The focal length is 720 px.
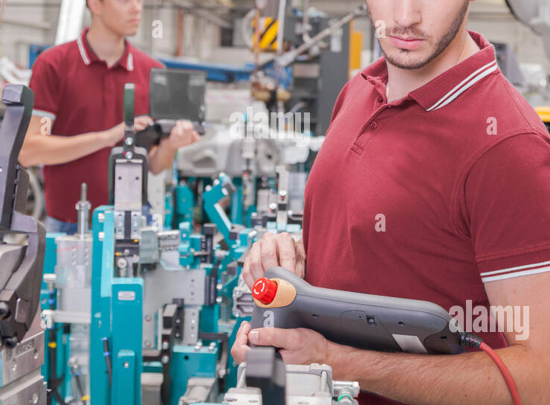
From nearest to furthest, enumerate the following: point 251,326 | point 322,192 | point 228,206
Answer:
point 251,326, point 322,192, point 228,206

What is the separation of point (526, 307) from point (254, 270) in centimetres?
52

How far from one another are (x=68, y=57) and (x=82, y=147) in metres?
0.45

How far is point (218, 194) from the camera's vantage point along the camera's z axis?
11.2 ft

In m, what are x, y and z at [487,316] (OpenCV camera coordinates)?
(0.35, 0.19, 1.22)

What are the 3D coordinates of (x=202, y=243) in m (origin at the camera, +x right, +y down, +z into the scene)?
(-0.29, 0.16, 2.92)

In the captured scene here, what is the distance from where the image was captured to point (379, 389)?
1.15m

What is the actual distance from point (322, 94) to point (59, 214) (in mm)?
4624

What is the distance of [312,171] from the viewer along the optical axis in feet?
4.93

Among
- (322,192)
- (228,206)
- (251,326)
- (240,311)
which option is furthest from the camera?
(228,206)

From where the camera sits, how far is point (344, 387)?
98 centimetres

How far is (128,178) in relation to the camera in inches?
92.5

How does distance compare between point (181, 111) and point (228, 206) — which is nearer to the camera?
point (181, 111)

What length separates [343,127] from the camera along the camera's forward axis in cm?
146

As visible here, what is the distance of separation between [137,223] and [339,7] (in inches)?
831

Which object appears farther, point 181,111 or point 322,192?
point 181,111

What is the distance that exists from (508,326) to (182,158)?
482 cm

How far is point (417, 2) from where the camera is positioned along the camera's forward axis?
3.83ft

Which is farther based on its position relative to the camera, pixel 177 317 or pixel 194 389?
pixel 177 317

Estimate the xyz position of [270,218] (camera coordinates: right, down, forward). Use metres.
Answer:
(-0.02, 0.07, 3.29)

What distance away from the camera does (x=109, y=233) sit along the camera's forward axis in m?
2.42

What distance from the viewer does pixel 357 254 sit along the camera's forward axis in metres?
1.27

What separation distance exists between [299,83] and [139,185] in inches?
209
